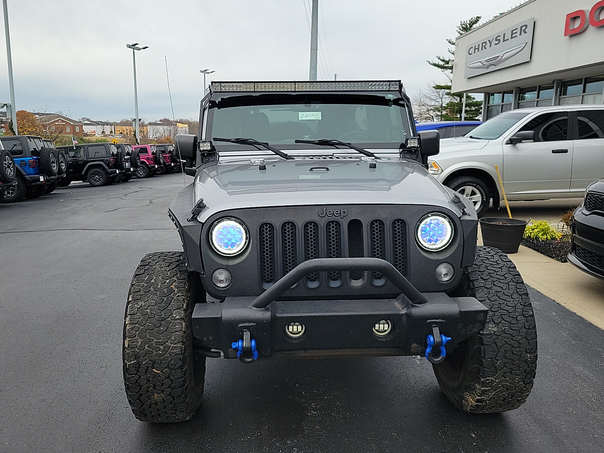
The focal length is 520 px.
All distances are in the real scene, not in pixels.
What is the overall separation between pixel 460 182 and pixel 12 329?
6.61 metres

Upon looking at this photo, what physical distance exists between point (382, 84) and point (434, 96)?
43.0 metres

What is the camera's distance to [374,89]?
13.0 ft

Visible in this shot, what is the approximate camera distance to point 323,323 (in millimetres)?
2307

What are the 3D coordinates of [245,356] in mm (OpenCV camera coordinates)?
(-257, 589, 2320)

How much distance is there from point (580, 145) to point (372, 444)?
759cm

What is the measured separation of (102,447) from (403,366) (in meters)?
2.00

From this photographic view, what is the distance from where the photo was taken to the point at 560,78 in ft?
57.0

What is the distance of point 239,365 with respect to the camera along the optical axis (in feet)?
11.9

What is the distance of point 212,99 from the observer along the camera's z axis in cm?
392

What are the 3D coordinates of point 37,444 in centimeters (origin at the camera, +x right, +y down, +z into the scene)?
(-140, 115, 269)

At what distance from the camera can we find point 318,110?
3.92 meters

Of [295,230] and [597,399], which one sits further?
[597,399]

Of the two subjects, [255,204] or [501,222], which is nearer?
[255,204]

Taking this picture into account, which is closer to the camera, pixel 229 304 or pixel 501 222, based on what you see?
pixel 229 304

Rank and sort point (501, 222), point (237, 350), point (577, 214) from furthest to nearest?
point (501, 222) → point (577, 214) → point (237, 350)

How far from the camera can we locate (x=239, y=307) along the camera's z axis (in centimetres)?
232

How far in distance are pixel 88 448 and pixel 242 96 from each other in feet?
8.47

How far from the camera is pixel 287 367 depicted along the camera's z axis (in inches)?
141

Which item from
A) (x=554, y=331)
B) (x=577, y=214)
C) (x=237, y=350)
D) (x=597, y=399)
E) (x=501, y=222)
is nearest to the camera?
(x=237, y=350)

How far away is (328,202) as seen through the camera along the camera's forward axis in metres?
2.52

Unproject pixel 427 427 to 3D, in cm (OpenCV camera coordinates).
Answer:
(69, 111, 282)

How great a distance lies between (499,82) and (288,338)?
64.3 feet
